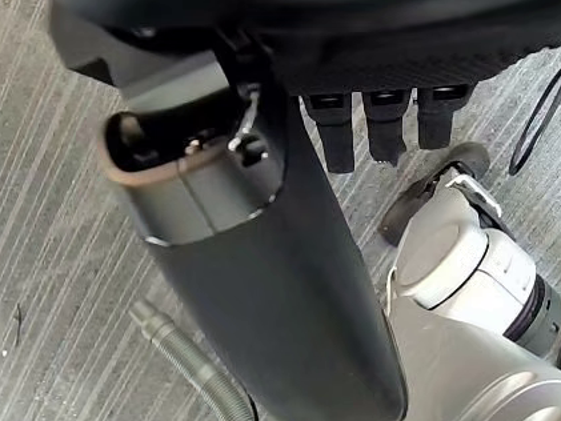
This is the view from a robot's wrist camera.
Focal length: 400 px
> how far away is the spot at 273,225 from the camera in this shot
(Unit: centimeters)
Approx. 7.3 cm.
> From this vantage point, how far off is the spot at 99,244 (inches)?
Approx. 30.5 in.
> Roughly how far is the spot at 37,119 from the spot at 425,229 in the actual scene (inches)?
Approx. 27.0 in.
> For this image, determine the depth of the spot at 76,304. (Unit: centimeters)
Approx. 82.5 cm.
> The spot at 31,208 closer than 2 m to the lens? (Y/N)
Y.
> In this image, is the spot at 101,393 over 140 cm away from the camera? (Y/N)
N.
